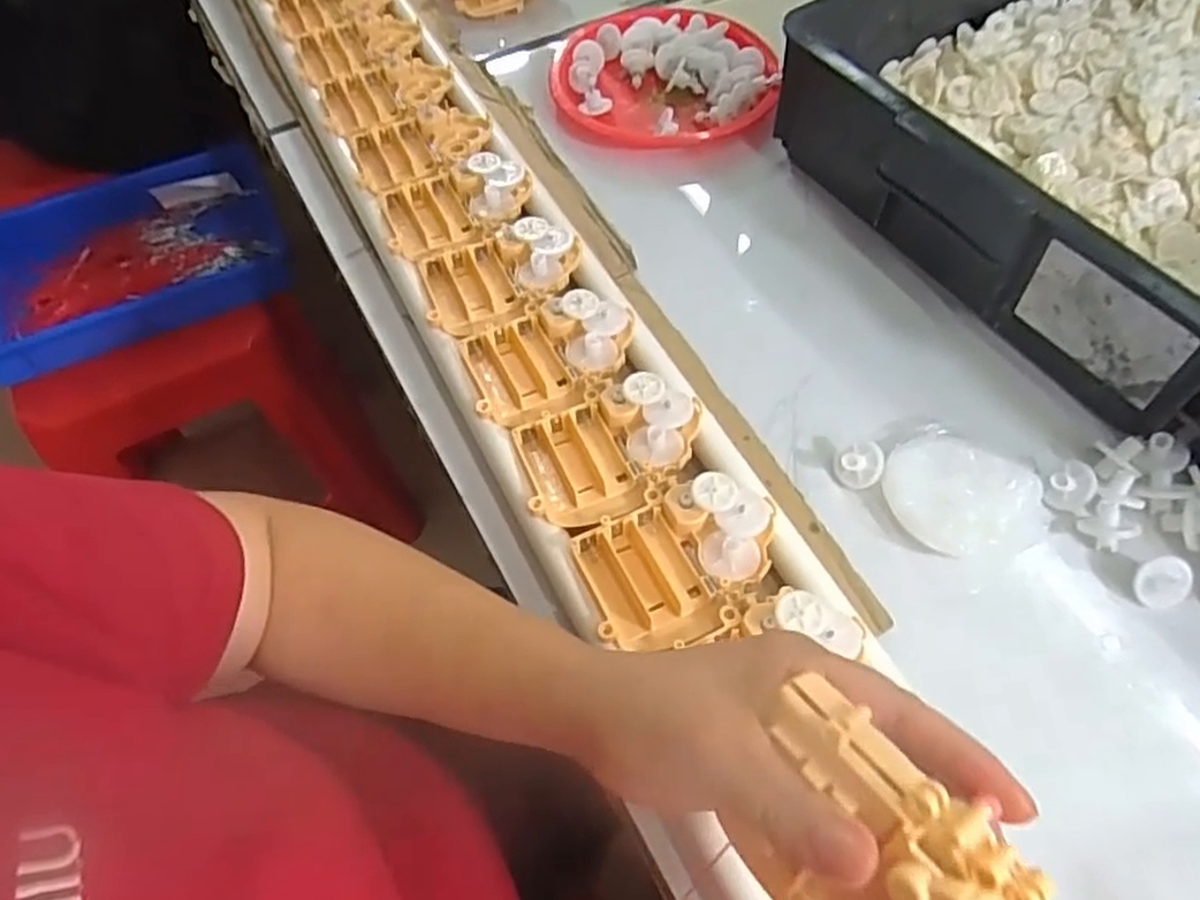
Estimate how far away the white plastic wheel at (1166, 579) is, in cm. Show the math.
Opposite edges: (1132, 582), (1193, 582)
True size ≈ 3.1 cm
Apparent size = 1193 − 1132 = 61 px
Focal length ≈ 780 px
Distance from the camera = focal length × true size ÷ apparent size = 780 × 3.1 ÷ 61 = 39.6 cm
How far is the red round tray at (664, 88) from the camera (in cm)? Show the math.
Opposite edges: (548, 78), (781, 78)
True size ≈ 19.2 cm
Apparent size = 781 − 548 = 233 px
Distance from the camera = focal length × true size ÷ apparent size = 780 × 19.2 ÷ 233 = 64.3 cm
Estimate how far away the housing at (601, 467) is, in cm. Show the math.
Opposite edges: (528, 501), (701, 418)
True size ≈ 10.3 cm
Apparent size = √((701 − 528)² + (501 − 418)²) = 192 px
Distance from the camera = focal length × true size ÷ apparent size = 780 × 10.3 ÷ 192 = 41.8 cm
